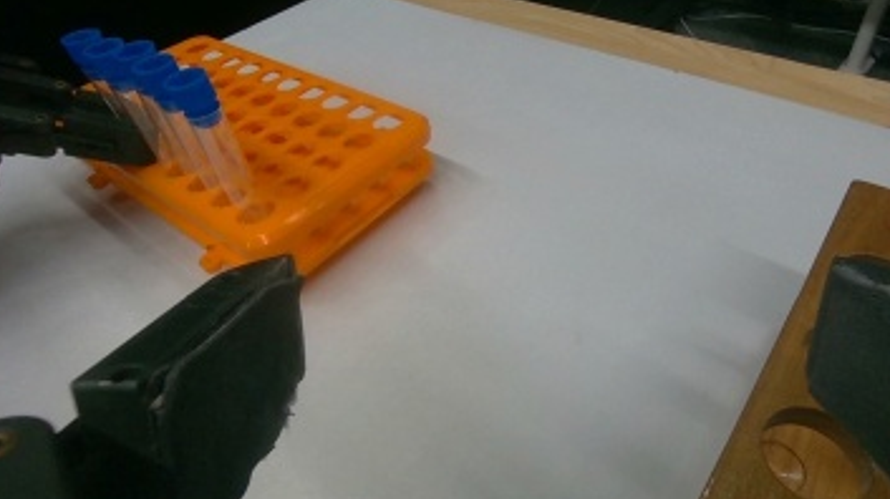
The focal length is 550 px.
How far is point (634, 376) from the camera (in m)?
0.234
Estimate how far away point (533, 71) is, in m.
0.429
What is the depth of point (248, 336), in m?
0.070
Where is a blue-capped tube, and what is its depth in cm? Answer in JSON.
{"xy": [190, 84], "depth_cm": 20.6}
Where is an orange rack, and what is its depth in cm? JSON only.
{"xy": [336, 157], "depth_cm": 28.9}
